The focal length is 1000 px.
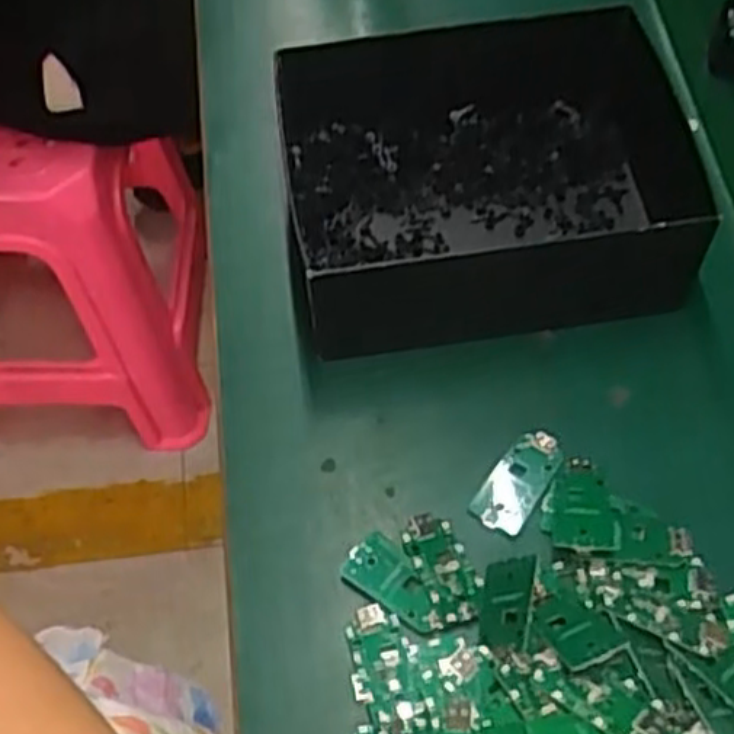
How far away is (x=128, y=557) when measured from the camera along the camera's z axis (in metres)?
1.369

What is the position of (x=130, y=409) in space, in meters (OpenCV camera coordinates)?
(-0.327, 0.059, 1.371)

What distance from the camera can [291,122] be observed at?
0.677 m

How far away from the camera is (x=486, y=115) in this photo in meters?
0.705

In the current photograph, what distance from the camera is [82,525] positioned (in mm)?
1392

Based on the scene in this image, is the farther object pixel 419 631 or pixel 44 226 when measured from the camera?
pixel 44 226

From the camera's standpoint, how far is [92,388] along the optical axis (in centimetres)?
133.8

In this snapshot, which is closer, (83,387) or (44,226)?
(44,226)

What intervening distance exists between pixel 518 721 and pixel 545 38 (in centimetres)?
43.9

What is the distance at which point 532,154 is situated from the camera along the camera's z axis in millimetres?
696

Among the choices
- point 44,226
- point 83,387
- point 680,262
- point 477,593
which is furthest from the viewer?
point 83,387

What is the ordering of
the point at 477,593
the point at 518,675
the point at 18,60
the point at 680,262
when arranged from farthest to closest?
the point at 18,60, the point at 680,262, the point at 477,593, the point at 518,675

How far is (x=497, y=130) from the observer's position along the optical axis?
2.319ft

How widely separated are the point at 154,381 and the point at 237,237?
0.722 metres

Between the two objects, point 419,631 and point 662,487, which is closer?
point 419,631

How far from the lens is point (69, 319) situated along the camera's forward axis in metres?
1.522

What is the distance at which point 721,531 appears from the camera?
0.600 meters

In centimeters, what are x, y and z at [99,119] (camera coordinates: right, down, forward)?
(-27.6, -25.4, 104.3)

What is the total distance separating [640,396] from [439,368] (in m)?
0.123

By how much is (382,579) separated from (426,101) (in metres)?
0.334

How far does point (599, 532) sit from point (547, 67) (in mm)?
326

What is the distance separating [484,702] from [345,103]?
40.1 cm

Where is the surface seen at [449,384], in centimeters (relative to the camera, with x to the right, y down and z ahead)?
(5.1, 1.1, 61.9)
